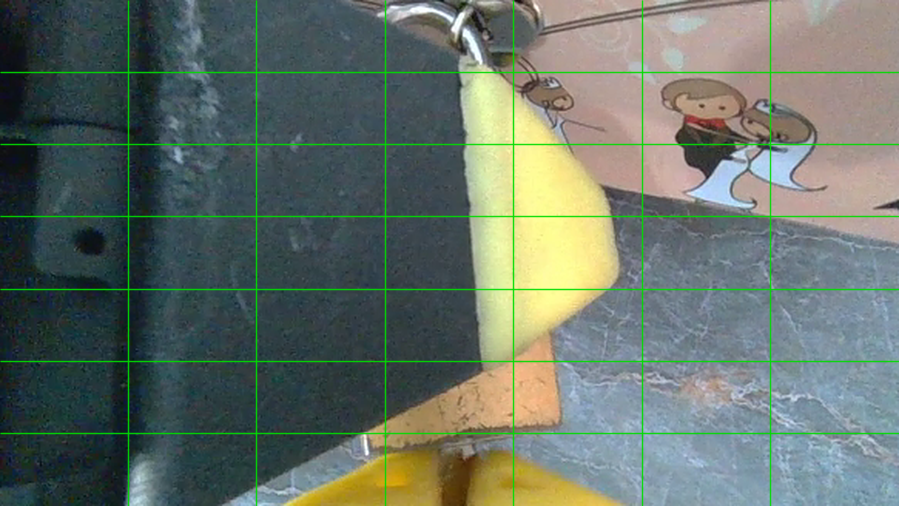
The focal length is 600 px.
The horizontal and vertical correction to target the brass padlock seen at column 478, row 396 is 0.2cm to the right and 1.7cm up.
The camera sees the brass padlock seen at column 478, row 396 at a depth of 8.6cm.
